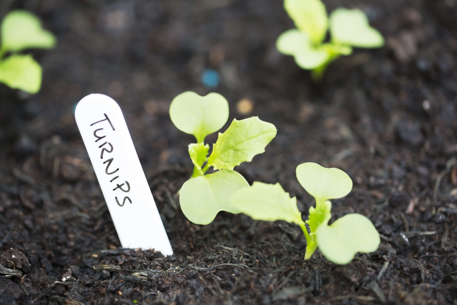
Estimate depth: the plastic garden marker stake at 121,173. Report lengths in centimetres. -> 19.5 centimetres.
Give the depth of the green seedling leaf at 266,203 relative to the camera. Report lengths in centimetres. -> 17.4 centimetres.
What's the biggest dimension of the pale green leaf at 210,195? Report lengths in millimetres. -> 25 millimetres.
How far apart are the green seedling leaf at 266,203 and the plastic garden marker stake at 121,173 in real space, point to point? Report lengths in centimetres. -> 5.8 centimetres.
